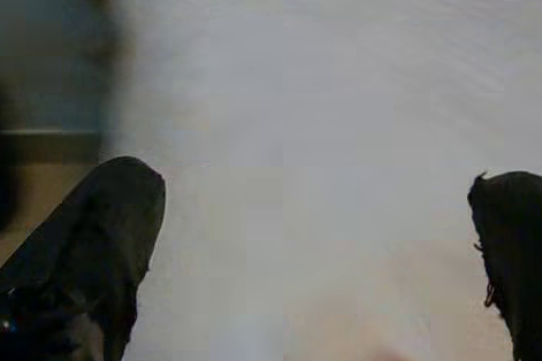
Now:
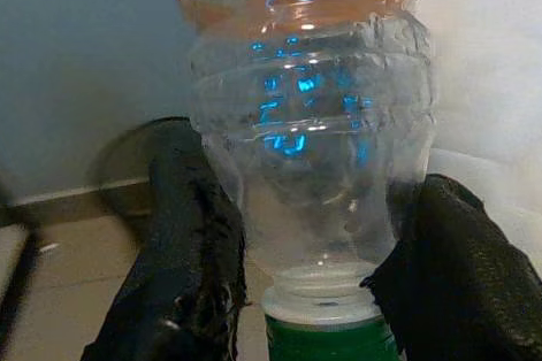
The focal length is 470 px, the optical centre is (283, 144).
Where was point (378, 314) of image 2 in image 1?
out of view
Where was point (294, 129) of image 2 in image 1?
out of view
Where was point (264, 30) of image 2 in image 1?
out of view
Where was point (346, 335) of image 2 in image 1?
out of view
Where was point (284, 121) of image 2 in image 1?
out of view
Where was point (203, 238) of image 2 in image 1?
on the gripper
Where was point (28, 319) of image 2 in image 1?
out of view
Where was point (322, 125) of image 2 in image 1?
out of view
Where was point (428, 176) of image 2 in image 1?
on the gripper
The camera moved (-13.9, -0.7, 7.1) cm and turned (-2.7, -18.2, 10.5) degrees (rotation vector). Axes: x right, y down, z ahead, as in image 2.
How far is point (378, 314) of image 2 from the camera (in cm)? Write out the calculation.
In image 1: out of view, so can't triangulate
Depth by eye ≈ 8.3 cm
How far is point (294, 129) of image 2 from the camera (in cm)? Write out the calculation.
In image 1: out of view, so can't triangulate
Depth by eye ≈ 7.3 cm
